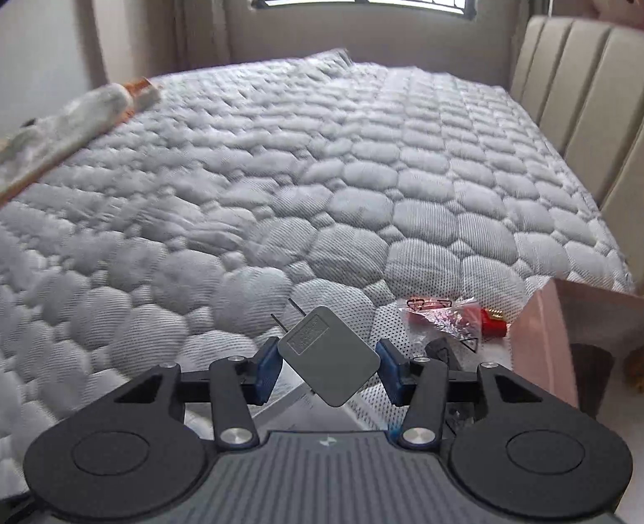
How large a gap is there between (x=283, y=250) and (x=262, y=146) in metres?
0.236

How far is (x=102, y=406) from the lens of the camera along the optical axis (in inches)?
2.16

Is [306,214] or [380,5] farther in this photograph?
[380,5]

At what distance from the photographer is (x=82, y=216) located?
0.351 meters

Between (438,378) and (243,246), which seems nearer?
(438,378)

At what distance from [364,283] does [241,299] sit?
0.103 m

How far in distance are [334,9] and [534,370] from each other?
2.015 metres

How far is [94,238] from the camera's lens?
0.310 m

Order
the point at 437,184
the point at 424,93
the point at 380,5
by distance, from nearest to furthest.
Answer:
the point at 437,184 → the point at 424,93 → the point at 380,5

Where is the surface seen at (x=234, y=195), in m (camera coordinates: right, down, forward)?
(-0.104, -0.079, 0.353)

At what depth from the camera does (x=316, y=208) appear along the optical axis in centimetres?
32.9

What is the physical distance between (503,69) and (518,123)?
1.272 m

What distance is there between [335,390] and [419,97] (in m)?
0.708

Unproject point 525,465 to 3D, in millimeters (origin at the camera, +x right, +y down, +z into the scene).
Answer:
(38, 38, 39)

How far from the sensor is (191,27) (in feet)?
4.867

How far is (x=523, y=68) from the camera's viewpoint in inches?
26.47

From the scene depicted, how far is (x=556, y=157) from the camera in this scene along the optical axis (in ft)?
1.508

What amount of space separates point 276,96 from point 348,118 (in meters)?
0.216

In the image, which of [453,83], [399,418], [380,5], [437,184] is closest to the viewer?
[399,418]

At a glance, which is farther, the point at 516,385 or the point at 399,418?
the point at 399,418

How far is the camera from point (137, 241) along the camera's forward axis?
0.980 ft

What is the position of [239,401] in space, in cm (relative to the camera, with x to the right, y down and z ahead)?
(-2.1, 3.5, 7.0)

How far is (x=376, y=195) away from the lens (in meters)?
0.342
